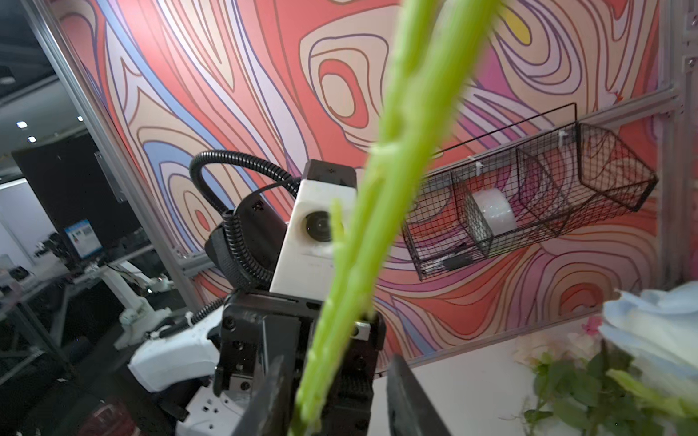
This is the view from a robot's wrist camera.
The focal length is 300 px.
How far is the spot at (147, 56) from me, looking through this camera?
approximately 20.1 inches
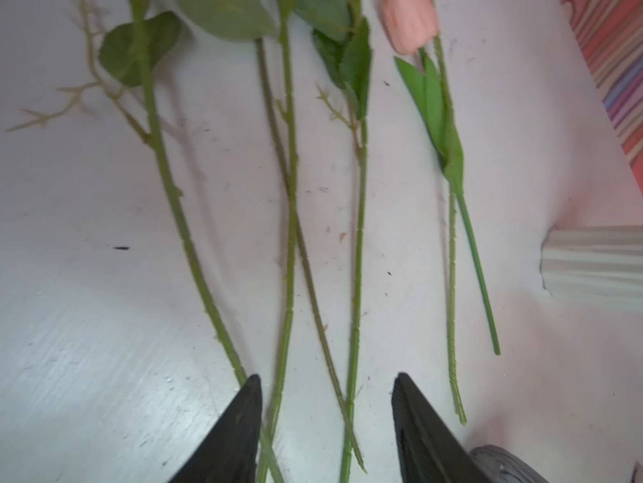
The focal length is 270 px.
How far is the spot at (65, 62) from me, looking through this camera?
approximately 5.1 inches
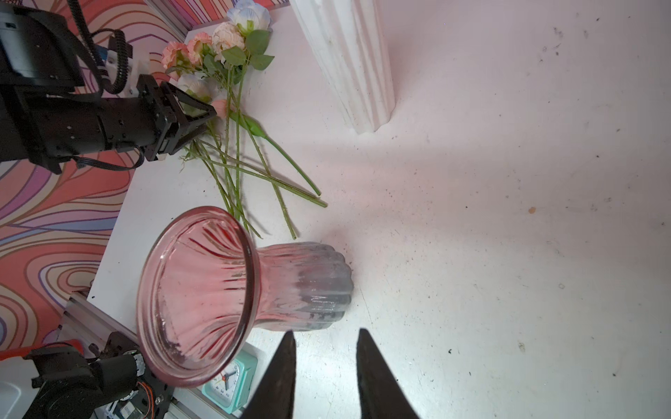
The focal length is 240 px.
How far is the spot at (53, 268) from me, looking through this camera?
approximately 21.1 inches
